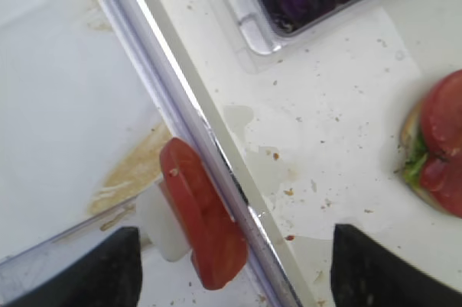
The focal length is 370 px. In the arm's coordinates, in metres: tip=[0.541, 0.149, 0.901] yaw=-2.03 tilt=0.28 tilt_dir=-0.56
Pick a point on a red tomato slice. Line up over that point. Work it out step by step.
Red tomato slice: pixel (217, 242)
Going straight down, the gripper lands at: (229, 194)
Offset right in the picture ≈ -0.008 m
Offset up in the picture ≈ -0.023 m
Picture right, in the arm's axes = (cos(yaw), sin(yaw)) = (cos(-2.03), sin(-2.03)) = (-0.443, -0.896)
Picture up, in the arm's axes = (-sin(yaw), cos(yaw)) = (0.896, -0.443)
Move = offset right · picture right + offset up · picture up = -0.008 · (-0.443, -0.896) + (-0.023) · (0.896, -0.443) = (-0.017, 0.017) m
New position = tip + move = (0.541, 0.149) + (-0.017, 0.017) = (0.524, 0.166) m
Length of the move = √((-0.017)² + 0.017²) = 0.024 m
Already lined up (within 0.02 m)? 0.024 ≥ 0.02, so no
